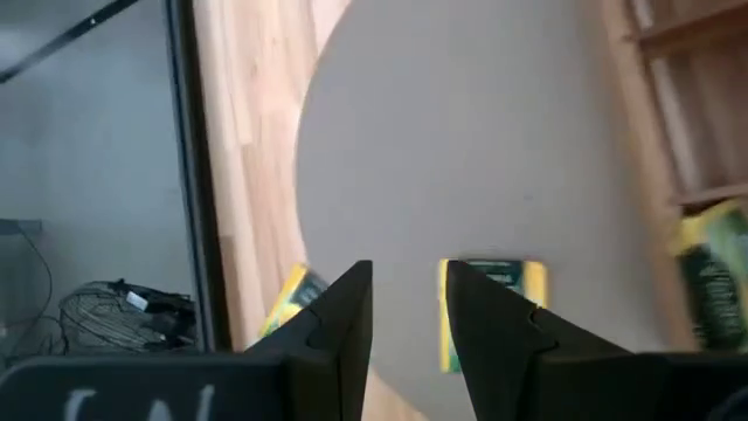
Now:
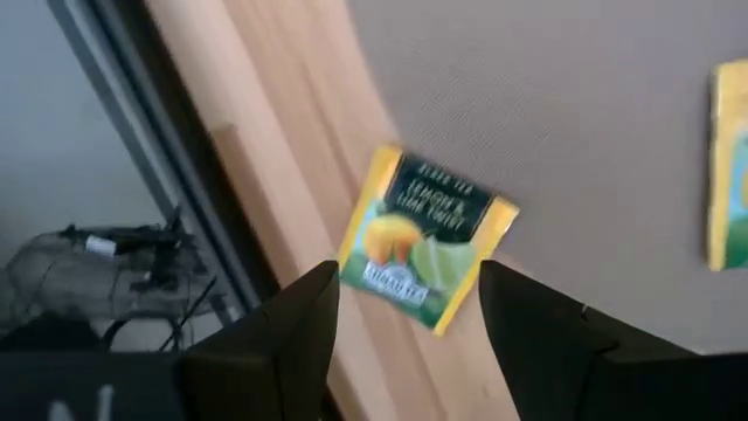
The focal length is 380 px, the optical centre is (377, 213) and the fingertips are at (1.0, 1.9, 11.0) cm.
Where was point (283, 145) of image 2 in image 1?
[253, 253]
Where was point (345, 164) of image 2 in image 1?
[280, 271]
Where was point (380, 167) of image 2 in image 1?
[295, 276]
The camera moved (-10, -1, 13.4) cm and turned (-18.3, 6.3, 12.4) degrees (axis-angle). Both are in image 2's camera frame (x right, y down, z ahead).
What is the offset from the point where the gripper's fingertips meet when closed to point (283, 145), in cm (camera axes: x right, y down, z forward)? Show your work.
In image 1: (253, 253)
Lens distortion: small
Without the rotation = (253, 253) rotated by (18.3, -6.3, -12.4) degrees = (203, 162)
Disparity in x = 203 − 283 = -80 px
Pixels from centre = 203 − 377 = -174 px
Depth = (focal length × move right − pixels from centre × move ahead) ÷ disparity = (380 × (-10) − (-174) × 13.4) ÷ (-80) = (-3800 − (-2331.6)) ÷ (-80) = -1468.4 ÷ (-80) = 18.4 cm
Right of the camera = (x − centre x) × depth ÷ focal length = (283 − 377) × 18.4 ÷ 380 = -4.6 cm
Down from the camera = (y − centre y) × depth ÷ focal length = (145 − 213) × 18.4 ÷ 380 = -3.3 cm
From the fingertips = (right, down, depth) − fingertips = (-4.6, -3.3, 18.4) − (1.0, 1.9, 11.0) = (-5.6, -5.2, 7.4) cm
Would closing now pinch that exact spot? no
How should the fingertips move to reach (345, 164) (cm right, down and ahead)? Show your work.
In image 1: (280, 271)
Lens distortion: small
Without the rotation = (280, 271) rotated by (18.3, -6.3, -12.4) degrees = (237, 174)
Disparity in x = 237 − 345 = -108 px
Pixels from centre = 237 − 377 = -140 px
Depth = (focal length × move right − pixels from centre × move ahead) ÷ disparity = (380 × (-10) − (-140) × 13.4) ÷ (-108) = (-3800 − (-1876)) ÷ (-108) = -1924 ÷ (-108) = 17.8 cm
Right of the camera = (x − centre x) × depth ÷ focal length = (345 − 377) × 17.8 ÷ 380 = -1.5 cm
Down from the camera = (y − centre y) × depth ÷ focal length = (164 − 213) × 17.8 ÷ 380 = -2.3 cm
From the fingertips = (right, down, depth) − fingertips = (-1.5, -2.3, 17.8) − (1.0, 1.9, 11.0) = (-2.5, -4.2, 6.8) cm
Would closing now pinch that exact spot? no
